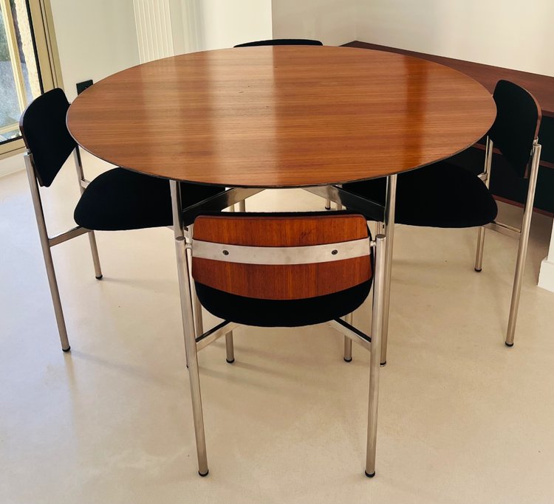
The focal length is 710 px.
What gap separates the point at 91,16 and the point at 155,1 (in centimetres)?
40

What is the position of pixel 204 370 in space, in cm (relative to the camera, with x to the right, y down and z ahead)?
(-23, 37, 221)

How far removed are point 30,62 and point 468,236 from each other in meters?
2.53

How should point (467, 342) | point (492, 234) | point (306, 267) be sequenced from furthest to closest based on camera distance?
1. point (492, 234)
2. point (467, 342)
3. point (306, 267)

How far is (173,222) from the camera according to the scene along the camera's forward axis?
184 cm

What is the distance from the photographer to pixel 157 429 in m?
1.99

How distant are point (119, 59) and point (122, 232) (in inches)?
62.5

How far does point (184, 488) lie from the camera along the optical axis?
5.90 feet

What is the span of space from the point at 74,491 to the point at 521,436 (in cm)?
120

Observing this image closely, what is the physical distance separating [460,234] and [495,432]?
1.18m

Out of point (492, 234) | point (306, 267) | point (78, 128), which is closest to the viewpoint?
point (306, 267)

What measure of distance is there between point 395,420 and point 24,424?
106 centimetres

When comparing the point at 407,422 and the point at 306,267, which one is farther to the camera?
the point at 407,422

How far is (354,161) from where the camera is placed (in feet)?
5.44

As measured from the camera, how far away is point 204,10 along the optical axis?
378 centimetres

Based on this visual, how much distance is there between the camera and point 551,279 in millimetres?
2557

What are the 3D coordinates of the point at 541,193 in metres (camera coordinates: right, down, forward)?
(1.01, -0.22, 2.70)

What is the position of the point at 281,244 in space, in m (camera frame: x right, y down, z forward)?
(0.01, -0.02, 1.47)

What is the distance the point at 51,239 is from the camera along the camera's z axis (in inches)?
86.3

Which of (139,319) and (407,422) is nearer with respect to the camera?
(407,422)

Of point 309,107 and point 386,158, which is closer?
point 386,158

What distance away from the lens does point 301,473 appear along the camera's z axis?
1.83 meters

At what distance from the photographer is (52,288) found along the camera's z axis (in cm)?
224
